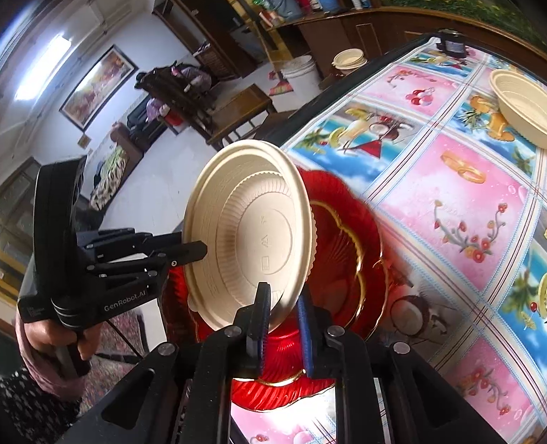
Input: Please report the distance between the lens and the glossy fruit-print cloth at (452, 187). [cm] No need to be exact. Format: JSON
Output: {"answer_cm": 15}
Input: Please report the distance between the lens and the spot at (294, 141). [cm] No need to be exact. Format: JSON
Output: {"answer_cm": 29}
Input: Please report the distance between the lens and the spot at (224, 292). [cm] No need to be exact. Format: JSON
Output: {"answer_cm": 19}
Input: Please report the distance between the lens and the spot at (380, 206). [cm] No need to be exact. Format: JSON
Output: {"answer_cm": 18}
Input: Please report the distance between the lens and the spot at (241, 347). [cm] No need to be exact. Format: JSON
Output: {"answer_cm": 7}
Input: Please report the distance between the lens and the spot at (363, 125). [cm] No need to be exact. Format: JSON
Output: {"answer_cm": 24}
